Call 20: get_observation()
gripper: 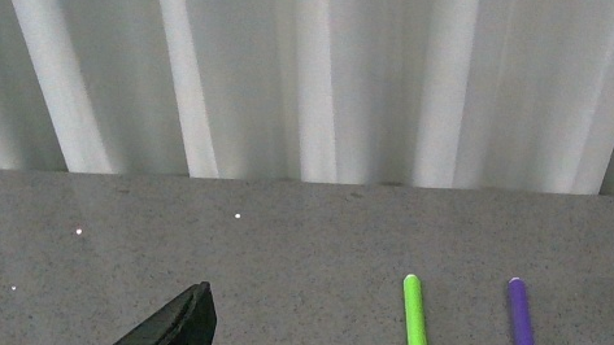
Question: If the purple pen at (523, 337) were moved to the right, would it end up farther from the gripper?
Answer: yep

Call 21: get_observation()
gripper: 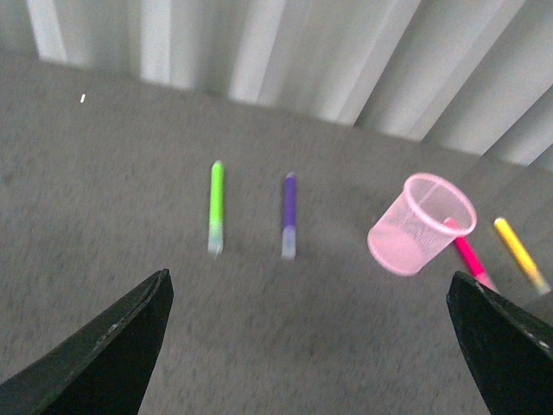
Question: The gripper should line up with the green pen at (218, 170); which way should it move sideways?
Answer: left

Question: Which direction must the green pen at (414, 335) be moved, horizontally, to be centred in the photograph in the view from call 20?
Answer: left

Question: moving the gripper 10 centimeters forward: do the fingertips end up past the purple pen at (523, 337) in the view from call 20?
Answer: nope

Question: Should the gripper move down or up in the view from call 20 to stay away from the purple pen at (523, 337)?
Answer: up

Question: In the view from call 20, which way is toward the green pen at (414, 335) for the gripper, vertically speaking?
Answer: down

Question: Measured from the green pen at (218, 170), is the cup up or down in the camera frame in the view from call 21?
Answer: down

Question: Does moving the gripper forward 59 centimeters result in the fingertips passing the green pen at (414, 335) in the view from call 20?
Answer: yep

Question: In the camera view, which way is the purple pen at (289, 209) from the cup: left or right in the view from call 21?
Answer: left

